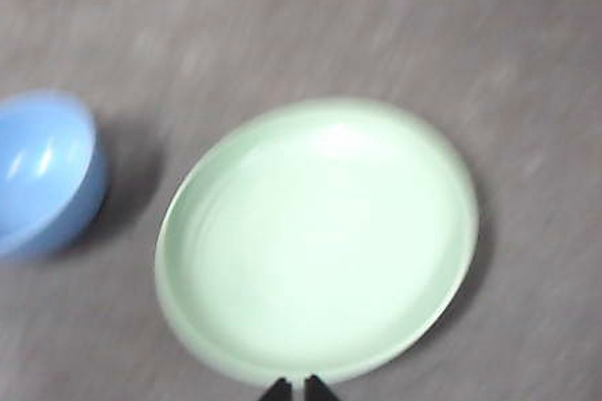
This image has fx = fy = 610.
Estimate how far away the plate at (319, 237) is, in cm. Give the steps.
Actual size ≈ 19.9 cm
Edges: (156, 242), (476, 242)
Apparent size = 476 − 156 = 320 px
Distance = focal length × actual size ÷ apparent size = 610 × 19.9 ÷ 320 = 37.9 cm
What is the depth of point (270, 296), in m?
0.38
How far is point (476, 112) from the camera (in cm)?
41.6
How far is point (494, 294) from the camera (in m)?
0.35
